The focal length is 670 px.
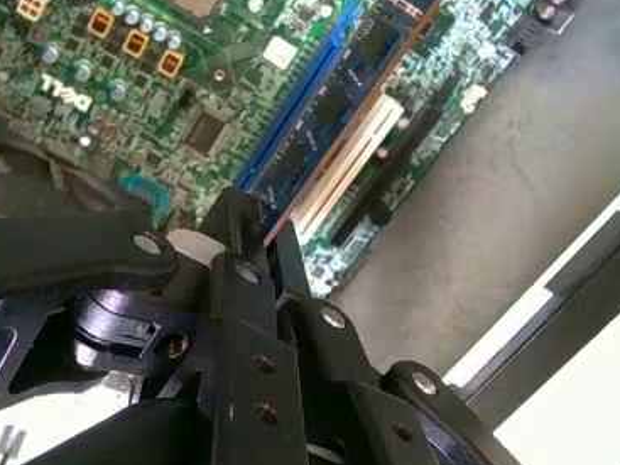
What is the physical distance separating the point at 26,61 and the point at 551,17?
249mm

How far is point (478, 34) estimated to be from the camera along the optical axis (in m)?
0.34

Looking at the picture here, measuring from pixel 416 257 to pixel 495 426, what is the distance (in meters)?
0.11

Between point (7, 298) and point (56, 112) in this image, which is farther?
point (56, 112)

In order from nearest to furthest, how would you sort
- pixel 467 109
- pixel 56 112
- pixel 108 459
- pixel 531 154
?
pixel 108 459 → pixel 531 154 → pixel 56 112 → pixel 467 109

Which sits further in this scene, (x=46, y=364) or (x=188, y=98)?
(x=188, y=98)

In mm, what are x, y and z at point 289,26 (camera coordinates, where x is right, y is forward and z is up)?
(-10, 321, 97)

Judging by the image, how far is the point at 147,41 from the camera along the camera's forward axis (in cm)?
31.4

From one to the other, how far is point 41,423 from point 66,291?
380 millimetres

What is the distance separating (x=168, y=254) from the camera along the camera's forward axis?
0.11 metres

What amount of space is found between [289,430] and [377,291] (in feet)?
0.92

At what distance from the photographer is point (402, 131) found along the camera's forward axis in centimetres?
34.7

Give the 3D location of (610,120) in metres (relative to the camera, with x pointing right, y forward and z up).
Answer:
(0.113, 0.271, 0.042)

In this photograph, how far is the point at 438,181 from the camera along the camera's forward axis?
0.35m

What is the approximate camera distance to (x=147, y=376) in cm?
10.9

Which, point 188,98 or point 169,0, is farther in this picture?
point 188,98

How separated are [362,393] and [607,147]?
20.4 cm

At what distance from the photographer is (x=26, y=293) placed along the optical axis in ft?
0.28

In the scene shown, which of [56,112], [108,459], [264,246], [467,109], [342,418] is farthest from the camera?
[467,109]

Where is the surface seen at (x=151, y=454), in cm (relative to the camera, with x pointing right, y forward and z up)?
(-1.8, 7.5, -2.6)

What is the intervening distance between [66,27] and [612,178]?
24.1 centimetres

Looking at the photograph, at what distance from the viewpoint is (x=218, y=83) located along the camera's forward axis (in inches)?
12.96

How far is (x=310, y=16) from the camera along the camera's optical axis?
31.9 centimetres
